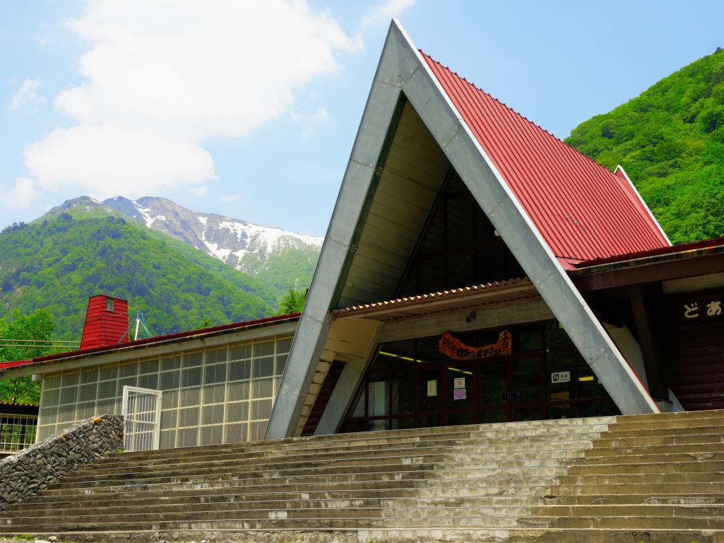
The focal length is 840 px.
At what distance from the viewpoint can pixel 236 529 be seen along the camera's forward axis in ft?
41.5

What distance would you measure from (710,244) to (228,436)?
12.7 meters

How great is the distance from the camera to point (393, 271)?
19991 millimetres

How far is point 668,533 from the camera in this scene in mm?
8977

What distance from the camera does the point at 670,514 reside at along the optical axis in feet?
30.8

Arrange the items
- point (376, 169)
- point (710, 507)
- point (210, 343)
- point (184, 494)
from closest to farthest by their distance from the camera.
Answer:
point (710, 507), point (184, 494), point (376, 169), point (210, 343)

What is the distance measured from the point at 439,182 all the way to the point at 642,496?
11.1m

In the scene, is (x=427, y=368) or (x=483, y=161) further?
(x=427, y=368)

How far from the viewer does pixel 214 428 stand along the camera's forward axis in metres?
21.6

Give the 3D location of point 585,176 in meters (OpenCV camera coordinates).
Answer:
(5.86, -2.48, 21.84)

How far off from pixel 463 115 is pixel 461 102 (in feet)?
2.37

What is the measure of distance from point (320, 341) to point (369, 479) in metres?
5.72

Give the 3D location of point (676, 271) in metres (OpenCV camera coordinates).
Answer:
(5.34, 0.01, 14.16)

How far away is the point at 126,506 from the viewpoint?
14771mm

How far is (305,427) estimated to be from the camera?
67.7ft

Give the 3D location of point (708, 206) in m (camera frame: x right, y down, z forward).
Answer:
(17.74, -3.35, 42.60)

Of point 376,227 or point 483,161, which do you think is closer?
point 483,161

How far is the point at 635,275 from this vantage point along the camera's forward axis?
1458 cm

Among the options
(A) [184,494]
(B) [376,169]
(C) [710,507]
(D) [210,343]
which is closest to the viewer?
(C) [710,507]

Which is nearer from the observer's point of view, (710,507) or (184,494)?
(710,507)

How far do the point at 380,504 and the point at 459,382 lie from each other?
7323 mm

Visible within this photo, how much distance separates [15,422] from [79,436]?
10019mm

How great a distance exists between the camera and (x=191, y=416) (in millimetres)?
22254
